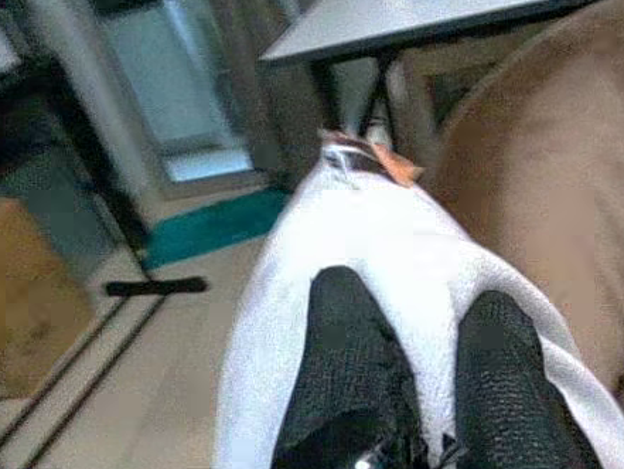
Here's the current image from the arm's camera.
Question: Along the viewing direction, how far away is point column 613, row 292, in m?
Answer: 0.540m or so.

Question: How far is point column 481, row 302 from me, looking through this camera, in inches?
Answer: It's 3.1in away.

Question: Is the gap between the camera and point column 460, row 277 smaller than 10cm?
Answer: Yes.

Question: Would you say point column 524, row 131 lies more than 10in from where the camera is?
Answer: Yes.

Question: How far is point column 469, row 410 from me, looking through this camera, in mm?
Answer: I'd estimate 62mm.

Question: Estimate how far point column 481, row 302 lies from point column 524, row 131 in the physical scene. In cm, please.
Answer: About 49.6cm apart.

